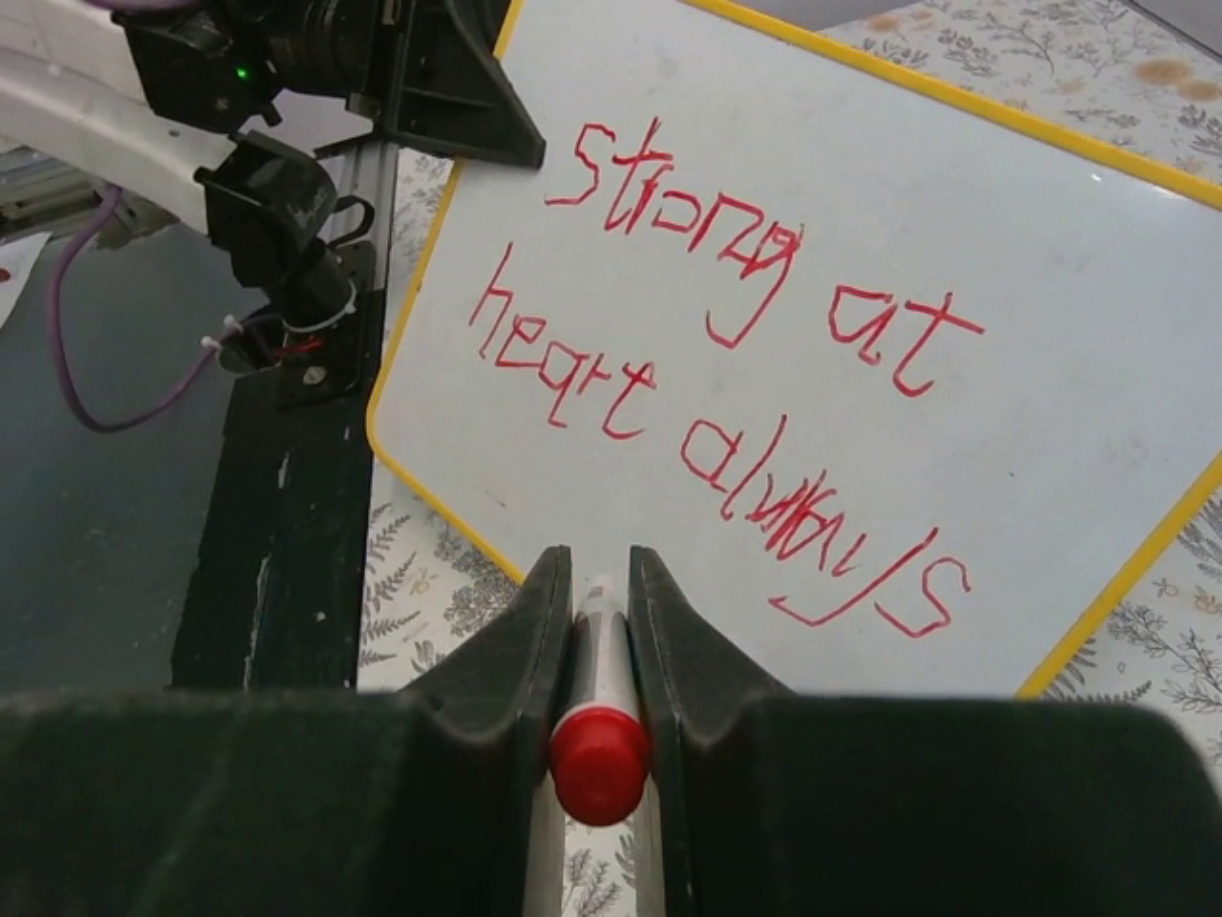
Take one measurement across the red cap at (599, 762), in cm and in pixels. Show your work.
Actual size ≈ 1.1 cm
Endpoints: (599, 707), (599, 826)
Size in the image = 826 - 707 = 119 px
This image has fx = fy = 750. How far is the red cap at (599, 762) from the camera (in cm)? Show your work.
Depth = focal length * actual size / size in the image = 750 * 1.1 / 119 = 6.9 cm
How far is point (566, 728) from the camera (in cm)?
7.8
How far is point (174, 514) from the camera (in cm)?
53.0
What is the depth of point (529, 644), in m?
0.097
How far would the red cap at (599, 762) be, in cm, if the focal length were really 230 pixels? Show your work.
Depth = focal length * actual size / size in the image = 230 * 1.1 / 119 = 2.1 cm
